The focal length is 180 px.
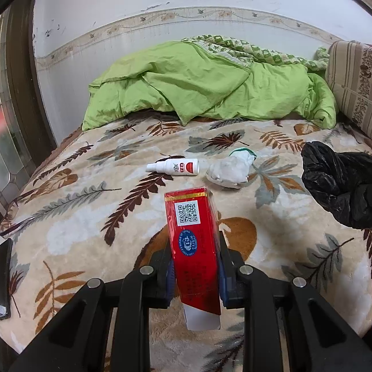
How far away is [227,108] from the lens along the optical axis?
0.58 m

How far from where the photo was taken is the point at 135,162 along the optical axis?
0.37 metres

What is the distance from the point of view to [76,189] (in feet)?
1.05

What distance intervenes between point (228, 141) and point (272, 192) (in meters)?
0.21

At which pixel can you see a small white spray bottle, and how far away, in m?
(174, 166), 0.313 m

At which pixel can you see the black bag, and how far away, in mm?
(340, 186), 105 mm

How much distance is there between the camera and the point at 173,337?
4.51 inches

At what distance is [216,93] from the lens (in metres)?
0.52

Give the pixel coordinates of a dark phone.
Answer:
[1, 278]

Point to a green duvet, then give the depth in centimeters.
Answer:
(206,83), 52.1 centimeters

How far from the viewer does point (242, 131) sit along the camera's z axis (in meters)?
0.47

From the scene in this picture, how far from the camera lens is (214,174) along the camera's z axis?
0.27 meters

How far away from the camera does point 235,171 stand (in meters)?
0.25

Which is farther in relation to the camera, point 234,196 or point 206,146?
point 206,146

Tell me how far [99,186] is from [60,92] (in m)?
0.97

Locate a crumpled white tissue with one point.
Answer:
(230, 172)

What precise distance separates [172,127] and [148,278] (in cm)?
50.2

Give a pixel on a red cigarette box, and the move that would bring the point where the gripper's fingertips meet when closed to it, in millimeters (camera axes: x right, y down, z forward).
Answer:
(193, 246), offset (-4, -7, -42)

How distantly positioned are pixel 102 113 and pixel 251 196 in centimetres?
63.3

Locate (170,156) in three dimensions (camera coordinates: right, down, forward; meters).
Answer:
(-0.034, -0.064, 0.379)

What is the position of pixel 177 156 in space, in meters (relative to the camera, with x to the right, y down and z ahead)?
(-0.018, -0.063, 0.376)

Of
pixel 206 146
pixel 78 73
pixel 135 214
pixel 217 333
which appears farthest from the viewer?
pixel 78 73

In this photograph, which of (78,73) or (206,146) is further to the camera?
(78,73)
